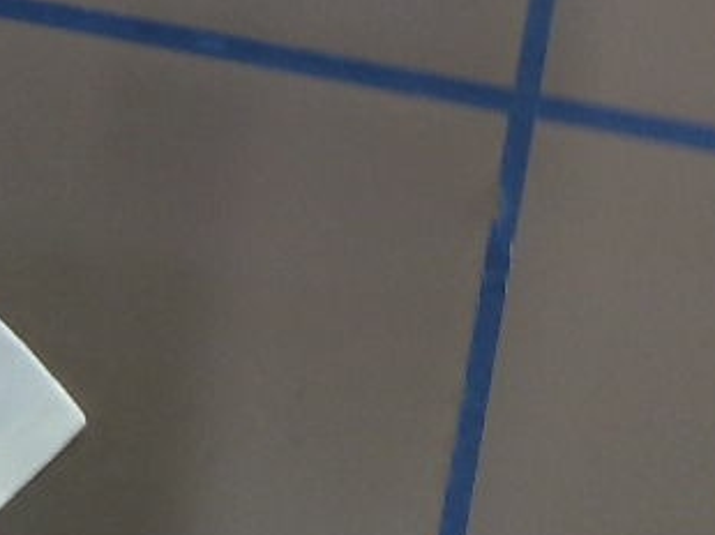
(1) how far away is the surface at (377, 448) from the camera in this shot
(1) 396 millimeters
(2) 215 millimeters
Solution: 1
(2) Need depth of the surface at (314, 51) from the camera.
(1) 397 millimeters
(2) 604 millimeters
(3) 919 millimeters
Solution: 1
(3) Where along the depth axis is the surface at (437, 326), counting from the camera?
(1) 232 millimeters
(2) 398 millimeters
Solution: 2
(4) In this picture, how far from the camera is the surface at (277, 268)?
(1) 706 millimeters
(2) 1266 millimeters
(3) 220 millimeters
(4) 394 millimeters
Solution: 4
